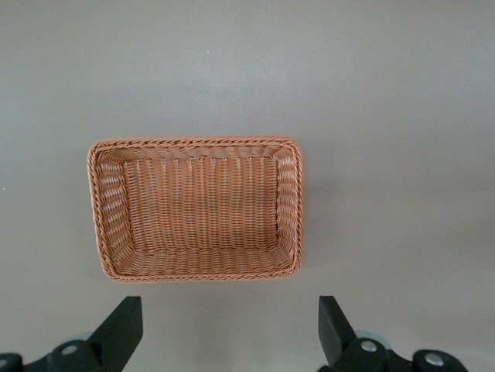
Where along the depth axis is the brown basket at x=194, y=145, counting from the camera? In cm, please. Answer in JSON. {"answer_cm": 48}
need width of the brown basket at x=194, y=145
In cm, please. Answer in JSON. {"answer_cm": 24}
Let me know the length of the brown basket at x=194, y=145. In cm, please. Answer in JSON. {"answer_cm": 34}
